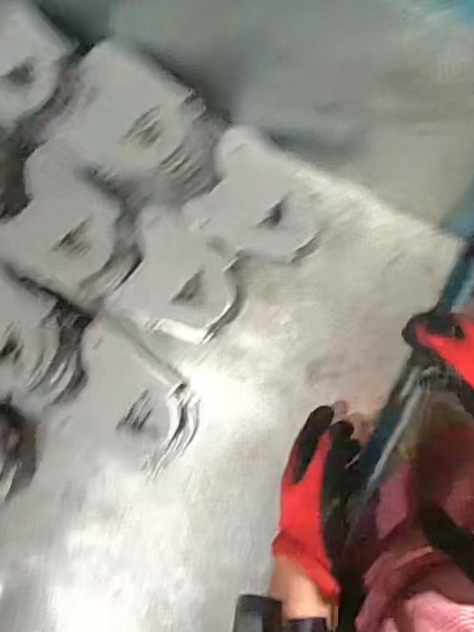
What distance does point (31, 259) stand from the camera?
645 millimetres

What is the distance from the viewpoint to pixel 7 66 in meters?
0.615

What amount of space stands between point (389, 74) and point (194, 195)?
0.960 ft

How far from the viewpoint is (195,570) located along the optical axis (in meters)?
0.679

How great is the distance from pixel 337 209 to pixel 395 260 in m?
0.095

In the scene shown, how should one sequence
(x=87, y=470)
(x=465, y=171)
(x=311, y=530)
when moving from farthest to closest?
(x=87, y=470) → (x=465, y=171) → (x=311, y=530)

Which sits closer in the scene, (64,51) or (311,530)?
(311,530)

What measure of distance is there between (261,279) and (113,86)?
0.282m

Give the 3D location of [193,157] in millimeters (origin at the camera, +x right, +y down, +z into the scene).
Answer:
(-51, -184, 636)

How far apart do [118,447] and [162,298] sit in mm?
183

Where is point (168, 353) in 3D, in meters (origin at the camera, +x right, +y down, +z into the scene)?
(-0.080, 0.043, 0.662)

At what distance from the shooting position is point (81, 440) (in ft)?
2.211

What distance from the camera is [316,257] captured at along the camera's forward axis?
0.668m

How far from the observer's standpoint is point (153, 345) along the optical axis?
0.661 m

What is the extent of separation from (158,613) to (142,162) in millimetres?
534

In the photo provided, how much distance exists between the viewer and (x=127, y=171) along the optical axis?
64.8 cm

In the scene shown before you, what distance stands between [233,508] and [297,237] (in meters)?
0.336

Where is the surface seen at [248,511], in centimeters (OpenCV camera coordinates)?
(1.5, 23.3, 67.2)

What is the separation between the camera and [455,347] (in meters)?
0.461

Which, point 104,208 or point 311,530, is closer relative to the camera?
point 311,530

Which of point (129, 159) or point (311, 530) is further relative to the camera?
point (129, 159)

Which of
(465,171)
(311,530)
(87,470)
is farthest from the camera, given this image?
(87,470)

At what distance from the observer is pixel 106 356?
0.661 m
